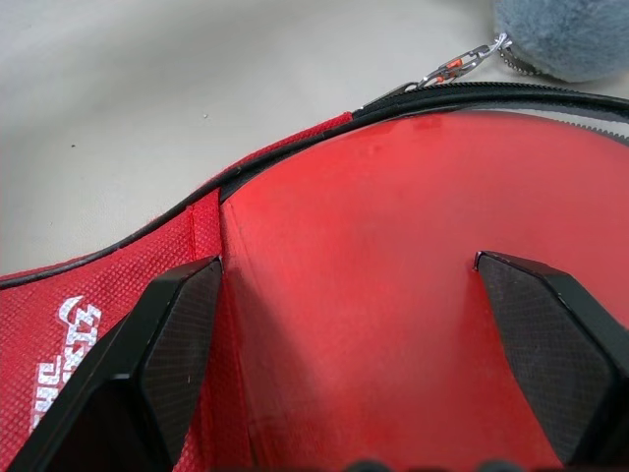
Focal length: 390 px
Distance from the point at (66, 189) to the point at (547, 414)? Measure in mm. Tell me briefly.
Roughly 169 mm in a straight line.
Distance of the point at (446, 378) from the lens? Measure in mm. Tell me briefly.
Roughly 89 mm.
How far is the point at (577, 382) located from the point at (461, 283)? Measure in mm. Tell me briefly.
Close to 37 mm.
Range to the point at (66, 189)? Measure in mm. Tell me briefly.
About 150 mm.
